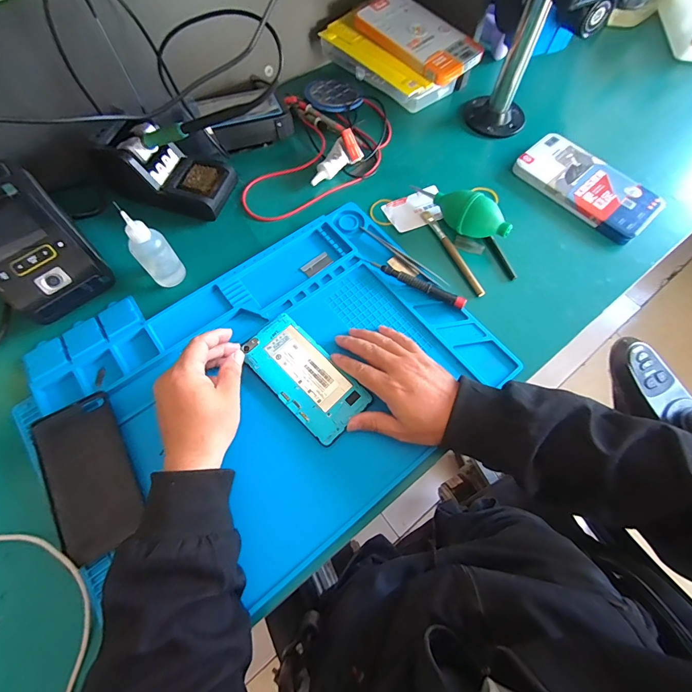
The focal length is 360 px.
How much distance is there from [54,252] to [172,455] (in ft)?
0.83

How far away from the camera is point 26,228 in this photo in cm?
35.9

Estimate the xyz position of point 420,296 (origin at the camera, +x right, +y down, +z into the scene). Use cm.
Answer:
(8.8, -5.9, 42.1)

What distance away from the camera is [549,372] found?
141.7 cm

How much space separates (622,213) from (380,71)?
1.254 ft

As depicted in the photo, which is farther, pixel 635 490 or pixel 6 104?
pixel 6 104

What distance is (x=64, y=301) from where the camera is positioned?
0.40 metres

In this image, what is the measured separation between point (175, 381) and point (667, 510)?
0.40 m

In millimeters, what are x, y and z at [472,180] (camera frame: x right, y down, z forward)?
(183, -241, 511)

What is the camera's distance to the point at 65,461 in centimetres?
34.4

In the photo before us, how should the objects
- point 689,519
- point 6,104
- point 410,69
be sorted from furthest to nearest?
point 410,69
point 6,104
point 689,519

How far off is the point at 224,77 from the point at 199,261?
0.30m

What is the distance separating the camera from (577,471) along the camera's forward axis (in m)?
0.29

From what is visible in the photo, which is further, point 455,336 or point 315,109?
point 315,109

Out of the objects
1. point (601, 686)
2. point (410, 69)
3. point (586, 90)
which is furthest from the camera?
point (586, 90)

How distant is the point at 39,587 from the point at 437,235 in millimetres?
537

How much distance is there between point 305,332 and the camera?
40.3 centimetres

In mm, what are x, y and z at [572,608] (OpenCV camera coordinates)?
(222, 256, 355)

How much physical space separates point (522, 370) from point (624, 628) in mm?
255

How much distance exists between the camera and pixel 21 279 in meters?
0.36

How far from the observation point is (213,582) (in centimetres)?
26.7

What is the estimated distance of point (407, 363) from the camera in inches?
13.92

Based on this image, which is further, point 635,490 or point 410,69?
point 410,69
